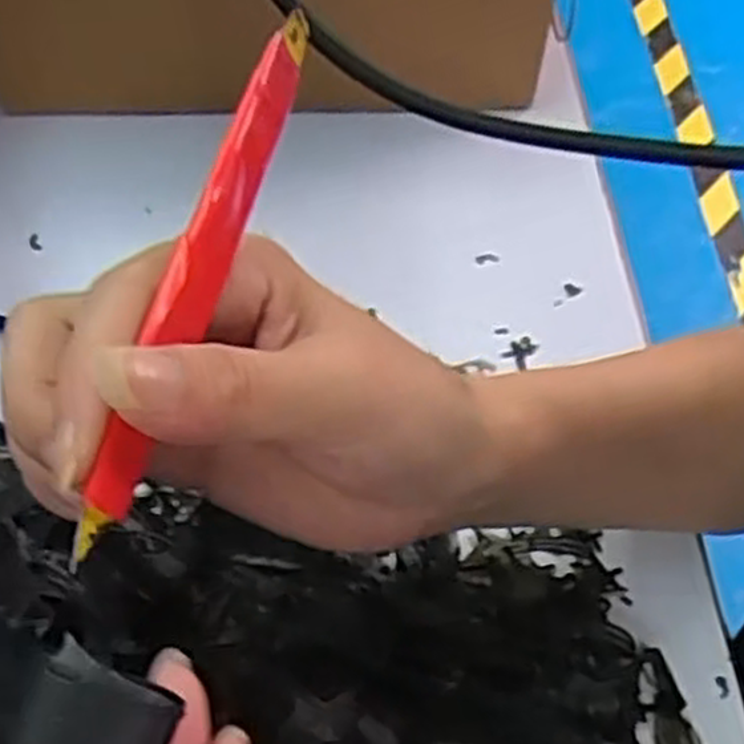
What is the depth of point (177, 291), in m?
0.204
